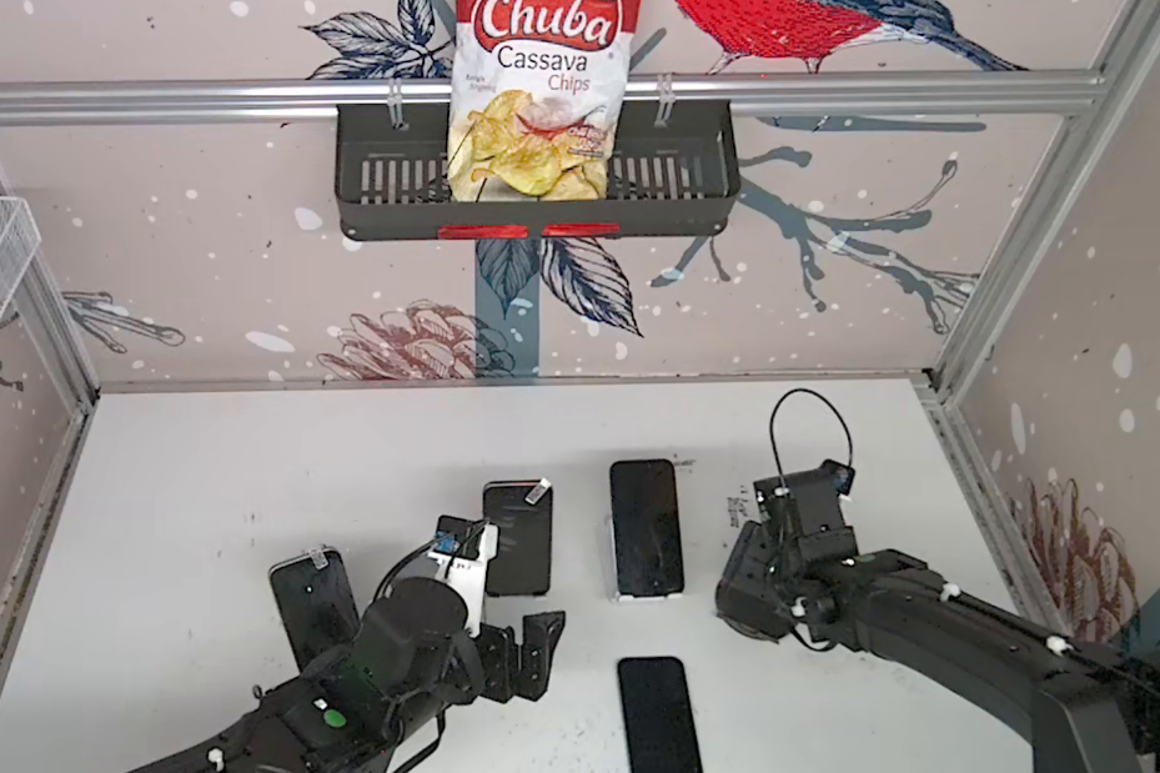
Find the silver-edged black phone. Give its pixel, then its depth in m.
(644, 491), 0.975 m
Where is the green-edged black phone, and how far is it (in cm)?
(664, 747), 90.8 cm
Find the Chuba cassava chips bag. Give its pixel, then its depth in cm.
(538, 24), 84.2 cm
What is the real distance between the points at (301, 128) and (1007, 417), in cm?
93.5
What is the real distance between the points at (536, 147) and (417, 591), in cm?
47.6
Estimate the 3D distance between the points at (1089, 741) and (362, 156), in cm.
80.4
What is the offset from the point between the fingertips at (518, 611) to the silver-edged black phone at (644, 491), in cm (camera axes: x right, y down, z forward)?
14.4, -10.3, 15.8
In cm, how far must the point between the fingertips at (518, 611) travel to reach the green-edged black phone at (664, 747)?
23.2
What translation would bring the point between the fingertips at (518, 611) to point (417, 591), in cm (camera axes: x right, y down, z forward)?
-8.1, -4.3, -17.6
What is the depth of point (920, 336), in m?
1.23
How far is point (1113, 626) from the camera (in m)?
0.96
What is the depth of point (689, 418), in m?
1.21
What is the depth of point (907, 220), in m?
1.10
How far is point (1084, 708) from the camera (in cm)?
47.1
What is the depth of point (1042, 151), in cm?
101.5
